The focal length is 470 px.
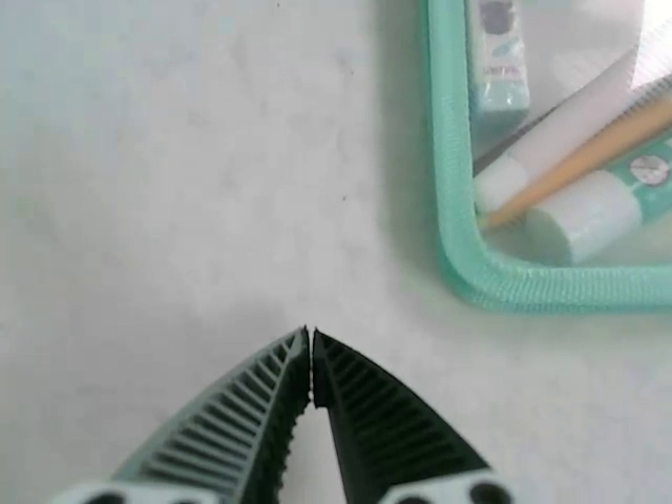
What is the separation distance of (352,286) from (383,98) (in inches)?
2.98

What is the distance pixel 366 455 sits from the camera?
0.087 metres

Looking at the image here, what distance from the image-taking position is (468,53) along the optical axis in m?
0.180

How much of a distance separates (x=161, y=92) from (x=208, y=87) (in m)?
0.019

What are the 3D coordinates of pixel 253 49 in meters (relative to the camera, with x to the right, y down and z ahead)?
(-0.034, -0.083, 0.194)

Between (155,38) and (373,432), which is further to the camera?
(155,38)

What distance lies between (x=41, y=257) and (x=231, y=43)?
0.368 ft

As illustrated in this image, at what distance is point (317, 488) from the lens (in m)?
0.165

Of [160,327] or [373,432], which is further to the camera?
[160,327]

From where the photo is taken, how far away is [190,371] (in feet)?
0.560

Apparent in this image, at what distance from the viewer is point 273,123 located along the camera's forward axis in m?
0.188

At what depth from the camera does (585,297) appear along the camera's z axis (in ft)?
0.518

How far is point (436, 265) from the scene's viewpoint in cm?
17.7

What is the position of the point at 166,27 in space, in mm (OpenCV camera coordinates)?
(-70, -93, 196)

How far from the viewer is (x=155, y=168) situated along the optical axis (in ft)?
0.607

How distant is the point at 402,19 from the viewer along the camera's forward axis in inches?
7.57

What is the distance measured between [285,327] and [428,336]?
0.172 ft

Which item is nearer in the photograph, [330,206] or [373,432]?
[373,432]

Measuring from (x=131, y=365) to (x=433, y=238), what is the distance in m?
0.120

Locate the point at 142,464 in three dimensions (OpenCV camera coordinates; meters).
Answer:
(-0.034, 0.037, 0.083)

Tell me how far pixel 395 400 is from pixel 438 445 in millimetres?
14
